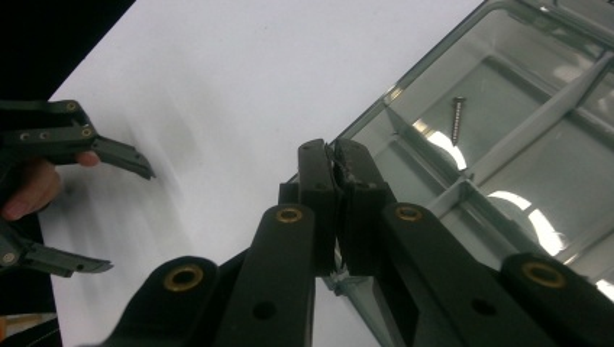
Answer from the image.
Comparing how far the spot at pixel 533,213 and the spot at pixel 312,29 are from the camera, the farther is the spot at pixel 312,29.
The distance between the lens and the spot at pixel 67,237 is 28.3 centimetres.
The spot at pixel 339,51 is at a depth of 20.5 centimetres.
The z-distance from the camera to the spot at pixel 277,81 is 22.2 centimetres.
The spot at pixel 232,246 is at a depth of 20.2 centimetres.
